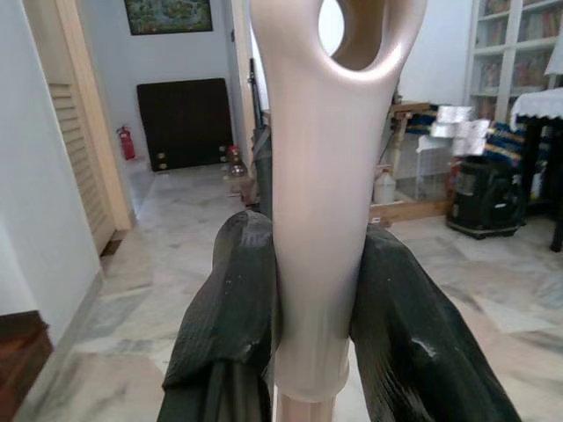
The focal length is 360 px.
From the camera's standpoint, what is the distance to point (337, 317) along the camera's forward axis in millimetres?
83

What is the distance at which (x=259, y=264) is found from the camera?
71mm

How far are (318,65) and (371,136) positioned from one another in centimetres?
1.7

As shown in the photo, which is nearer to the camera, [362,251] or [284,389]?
[362,251]

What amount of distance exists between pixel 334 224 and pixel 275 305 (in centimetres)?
2.0

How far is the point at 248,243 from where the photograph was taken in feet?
0.253

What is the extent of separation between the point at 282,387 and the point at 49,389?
129.4 centimetres

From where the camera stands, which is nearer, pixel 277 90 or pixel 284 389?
pixel 277 90

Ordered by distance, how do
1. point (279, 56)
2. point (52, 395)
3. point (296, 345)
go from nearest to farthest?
point (279, 56) < point (296, 345) < point (52, 395)

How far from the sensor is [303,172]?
0.066 metres

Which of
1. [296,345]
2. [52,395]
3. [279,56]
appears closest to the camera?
[279,56]

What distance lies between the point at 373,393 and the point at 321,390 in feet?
0.095

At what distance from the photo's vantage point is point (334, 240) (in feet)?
0.235

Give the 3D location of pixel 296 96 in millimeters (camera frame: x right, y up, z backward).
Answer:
(2, 19, -61)

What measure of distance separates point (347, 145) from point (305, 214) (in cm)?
1.5

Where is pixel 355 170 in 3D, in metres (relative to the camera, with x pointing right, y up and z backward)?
(0.013, 0.007, -0.067)

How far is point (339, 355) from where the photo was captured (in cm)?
9.1

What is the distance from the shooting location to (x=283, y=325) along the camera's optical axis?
0.280 feet

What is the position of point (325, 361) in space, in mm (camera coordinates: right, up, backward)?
(10, -38, -89)

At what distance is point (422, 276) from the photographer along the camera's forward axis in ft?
0.230

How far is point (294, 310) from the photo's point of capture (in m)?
0.082

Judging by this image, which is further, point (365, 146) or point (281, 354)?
point (281, 354)

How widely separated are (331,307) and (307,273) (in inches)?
0.44
